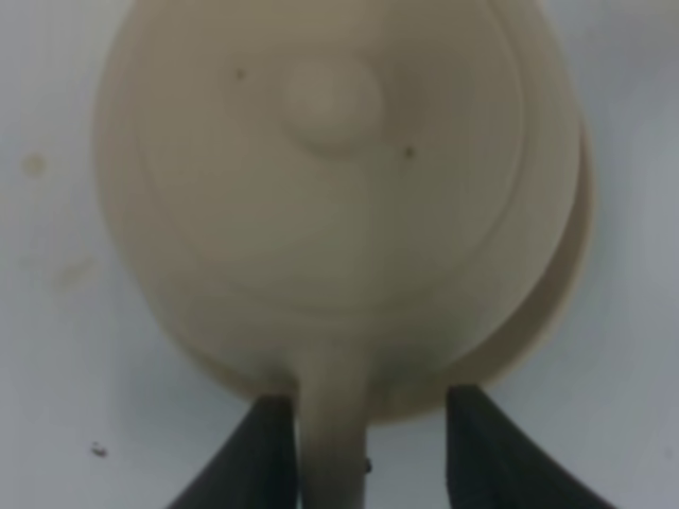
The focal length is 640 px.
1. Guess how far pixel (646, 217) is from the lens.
15.9cm
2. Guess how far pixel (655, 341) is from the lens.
15.7cm
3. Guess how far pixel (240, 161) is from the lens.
11.9cm
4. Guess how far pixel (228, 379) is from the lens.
15.3cm
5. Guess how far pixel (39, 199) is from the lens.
16.3cm
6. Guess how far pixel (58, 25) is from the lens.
16.7cm
